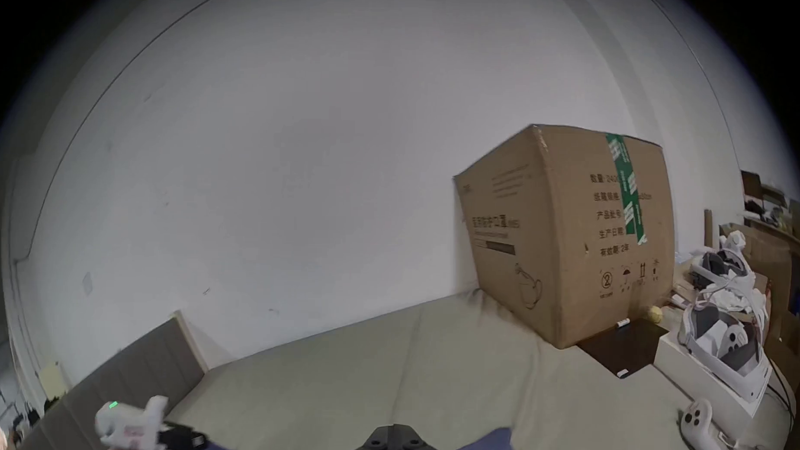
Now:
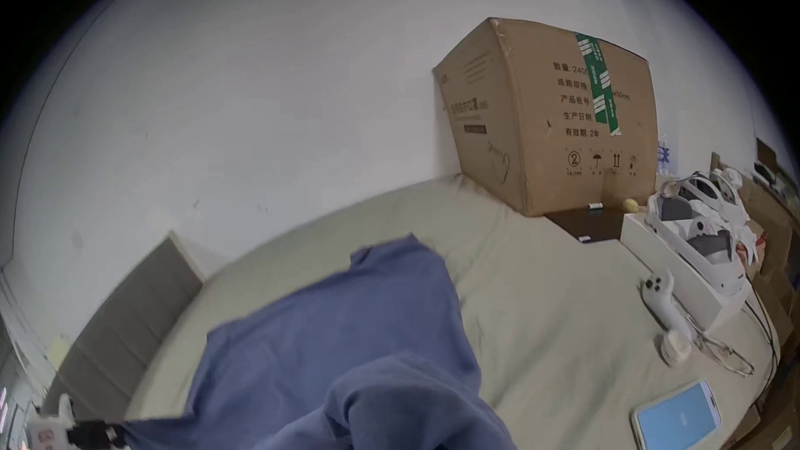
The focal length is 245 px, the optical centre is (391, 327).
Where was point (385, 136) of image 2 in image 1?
[404, 249]
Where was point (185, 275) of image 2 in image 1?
[187, 362]
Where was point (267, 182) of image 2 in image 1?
[281, 285]
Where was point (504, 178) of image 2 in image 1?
[533, 305]
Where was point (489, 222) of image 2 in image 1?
[523, 359]
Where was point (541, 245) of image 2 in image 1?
[582, 389]
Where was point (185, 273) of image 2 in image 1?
[187, 359]
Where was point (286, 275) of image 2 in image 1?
[296, 403]
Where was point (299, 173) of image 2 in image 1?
[314, 281]
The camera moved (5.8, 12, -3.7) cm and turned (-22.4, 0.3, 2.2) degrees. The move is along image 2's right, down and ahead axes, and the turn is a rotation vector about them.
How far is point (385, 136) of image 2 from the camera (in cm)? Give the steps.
Same point in image 1: (404, 249)
Lens distortion: too large to triangulate
Depth by eye ≈ 83.1 cm
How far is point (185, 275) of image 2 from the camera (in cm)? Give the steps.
Same point in image 1: (187, 362)
Lens distortion: too large to triangulate
Depth by eye ≈ 103.6 cm
